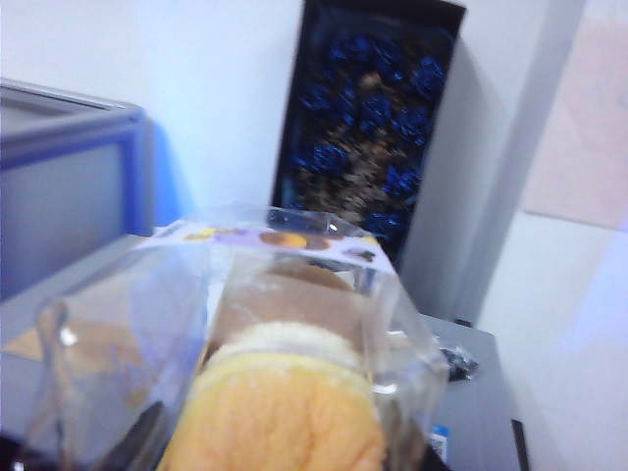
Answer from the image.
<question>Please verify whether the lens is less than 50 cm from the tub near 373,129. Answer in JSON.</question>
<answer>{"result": false}</answer>
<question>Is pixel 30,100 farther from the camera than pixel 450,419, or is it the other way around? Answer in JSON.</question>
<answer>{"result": "pixel 30,100"}</answer>
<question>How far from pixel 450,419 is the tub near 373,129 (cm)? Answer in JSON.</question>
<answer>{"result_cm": 41.9}</answer>
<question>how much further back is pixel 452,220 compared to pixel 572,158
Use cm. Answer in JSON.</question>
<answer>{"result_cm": 24.7}</answer>
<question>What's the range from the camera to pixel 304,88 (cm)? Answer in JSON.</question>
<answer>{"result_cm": 64.1}</answer>
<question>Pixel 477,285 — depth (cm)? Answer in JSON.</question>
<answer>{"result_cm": 64.7}</answer>
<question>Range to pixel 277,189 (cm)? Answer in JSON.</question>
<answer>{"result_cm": 66.6}</answer>
